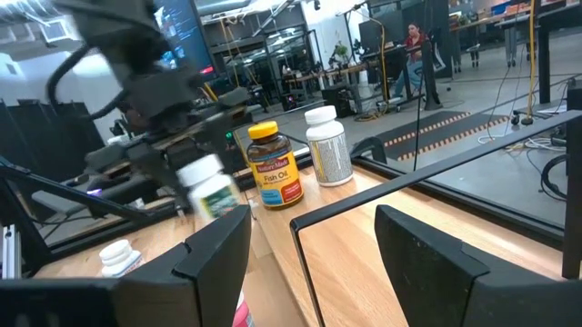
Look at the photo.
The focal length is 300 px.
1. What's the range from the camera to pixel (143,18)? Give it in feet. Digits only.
0.9
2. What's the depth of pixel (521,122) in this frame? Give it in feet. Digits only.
9.0
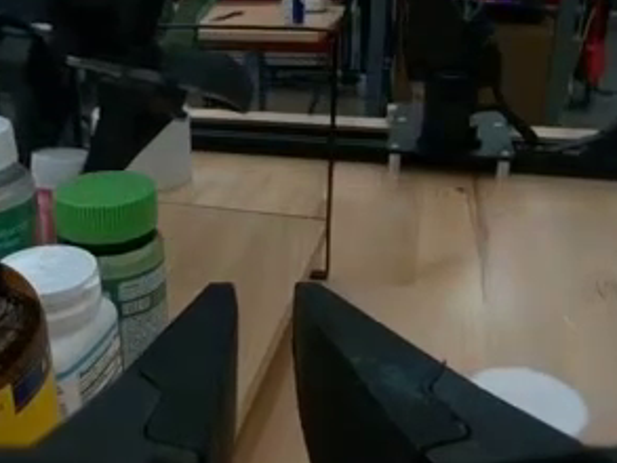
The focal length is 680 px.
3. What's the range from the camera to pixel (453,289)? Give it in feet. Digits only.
1.7
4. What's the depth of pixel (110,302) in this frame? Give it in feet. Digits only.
0.9
